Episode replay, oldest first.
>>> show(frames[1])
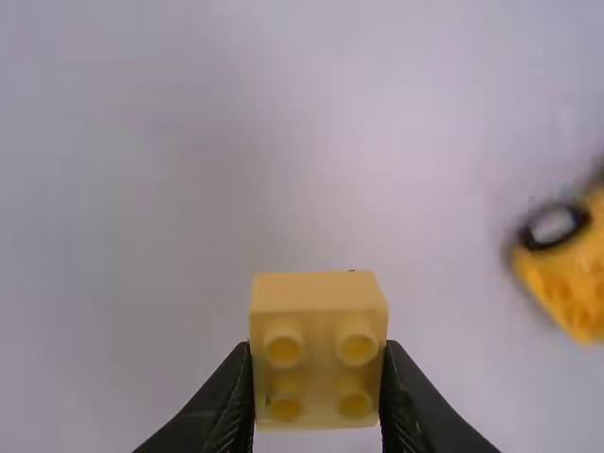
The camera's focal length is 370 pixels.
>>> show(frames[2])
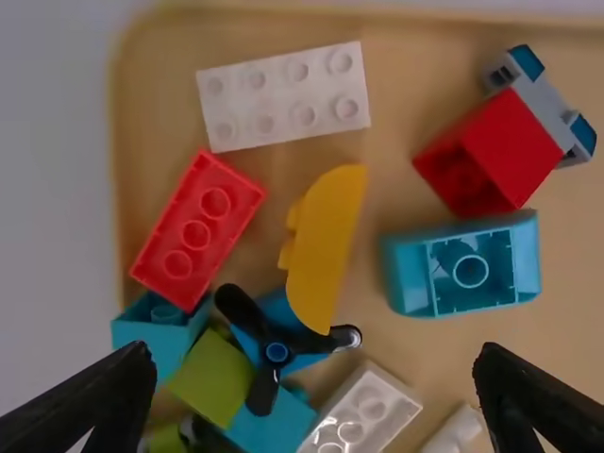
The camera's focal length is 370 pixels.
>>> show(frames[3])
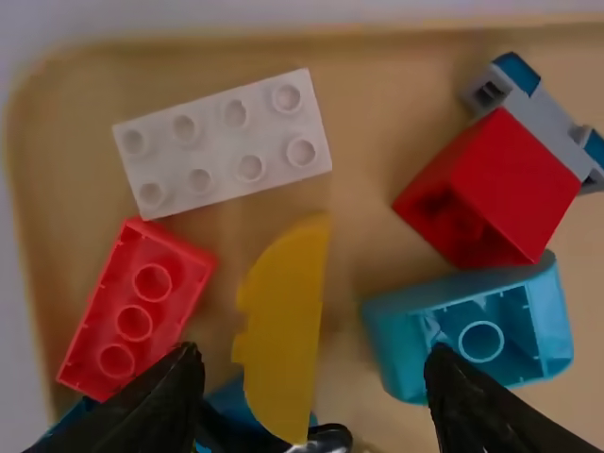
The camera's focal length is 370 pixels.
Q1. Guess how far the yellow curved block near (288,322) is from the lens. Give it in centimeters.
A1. About 10.2 cm.

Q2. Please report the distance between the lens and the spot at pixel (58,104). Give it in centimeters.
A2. About 12.4 cm.

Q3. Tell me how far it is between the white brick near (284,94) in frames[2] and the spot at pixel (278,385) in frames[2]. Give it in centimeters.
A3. About 12.3 cm.

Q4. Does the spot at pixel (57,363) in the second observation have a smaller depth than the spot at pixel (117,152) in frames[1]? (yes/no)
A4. No.

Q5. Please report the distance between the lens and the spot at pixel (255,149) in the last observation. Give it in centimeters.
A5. About 11.8 cm.

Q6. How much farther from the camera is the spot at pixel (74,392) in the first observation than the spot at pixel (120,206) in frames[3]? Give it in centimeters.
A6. 5.0 cm.

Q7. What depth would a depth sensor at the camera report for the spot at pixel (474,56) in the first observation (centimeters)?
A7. About 15.0 cm.

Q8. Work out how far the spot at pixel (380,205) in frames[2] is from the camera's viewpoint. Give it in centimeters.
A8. About 16.0 cm.

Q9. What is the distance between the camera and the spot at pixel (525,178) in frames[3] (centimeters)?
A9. About 9.7 cm.

